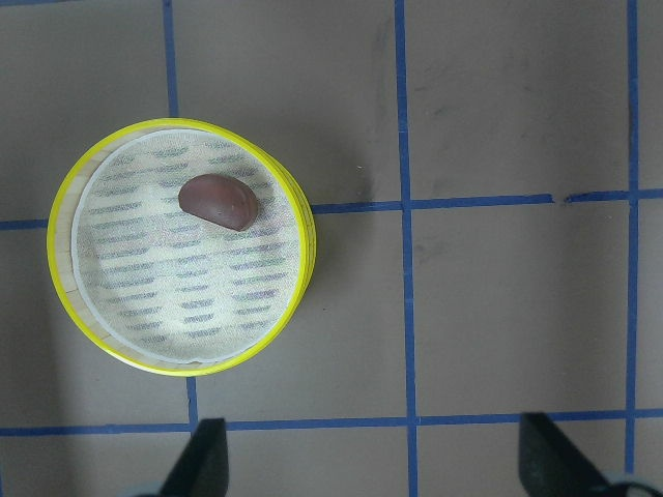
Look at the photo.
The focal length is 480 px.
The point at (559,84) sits 489 mm from the camera.
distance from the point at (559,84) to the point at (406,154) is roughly 171 mm
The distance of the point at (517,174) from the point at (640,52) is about 173 mm.
